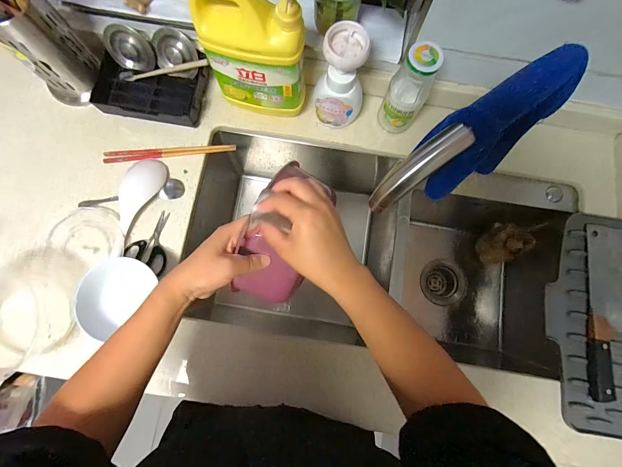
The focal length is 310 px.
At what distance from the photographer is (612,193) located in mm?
560

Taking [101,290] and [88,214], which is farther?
[88,214]

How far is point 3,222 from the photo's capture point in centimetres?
54.2

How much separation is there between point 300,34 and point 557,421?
705 mm

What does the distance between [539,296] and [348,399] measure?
0.393 metres

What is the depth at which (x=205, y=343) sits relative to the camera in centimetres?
51.9

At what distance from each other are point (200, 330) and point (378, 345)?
0.339m

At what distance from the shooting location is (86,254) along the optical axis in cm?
51.7

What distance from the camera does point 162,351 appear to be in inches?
12.82

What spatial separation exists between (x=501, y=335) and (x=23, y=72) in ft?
3.649

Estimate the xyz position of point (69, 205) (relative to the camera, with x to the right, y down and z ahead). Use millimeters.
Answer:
(-427, -49, 541)

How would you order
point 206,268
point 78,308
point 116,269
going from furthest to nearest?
point 116,269
point 78,308
point 206,268

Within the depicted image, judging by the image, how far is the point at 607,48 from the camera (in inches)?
17.70

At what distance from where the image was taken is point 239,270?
336 mm

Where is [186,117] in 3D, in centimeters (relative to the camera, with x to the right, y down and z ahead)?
(-22.2, -20.8, 54.6)

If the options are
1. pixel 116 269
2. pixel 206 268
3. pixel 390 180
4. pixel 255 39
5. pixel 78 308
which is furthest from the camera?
pixel 116 269

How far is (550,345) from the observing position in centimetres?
52.0

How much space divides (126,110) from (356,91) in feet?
1.395

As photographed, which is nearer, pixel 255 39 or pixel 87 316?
pixel 255 39

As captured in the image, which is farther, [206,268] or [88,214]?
[88,214]

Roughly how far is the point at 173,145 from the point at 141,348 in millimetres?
396

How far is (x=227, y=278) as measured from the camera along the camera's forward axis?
333 mm

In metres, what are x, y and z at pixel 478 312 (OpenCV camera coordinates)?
(0.398, 0.188, 0.727)
